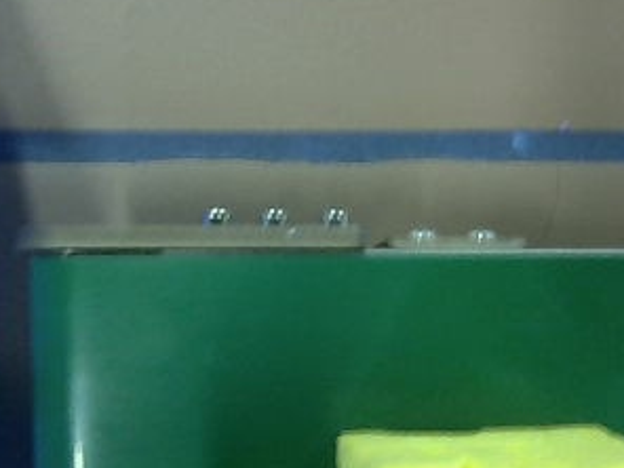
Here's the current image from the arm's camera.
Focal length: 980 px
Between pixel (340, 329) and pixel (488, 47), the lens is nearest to pixel (340, 329).
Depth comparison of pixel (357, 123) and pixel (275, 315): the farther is pixel (357, 123).
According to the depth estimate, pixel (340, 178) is 314 millimeters from the camera.
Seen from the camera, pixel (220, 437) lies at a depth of 238 millimeters.
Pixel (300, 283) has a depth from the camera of 241 millimeters.
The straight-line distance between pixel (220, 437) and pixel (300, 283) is 43 millimeters.
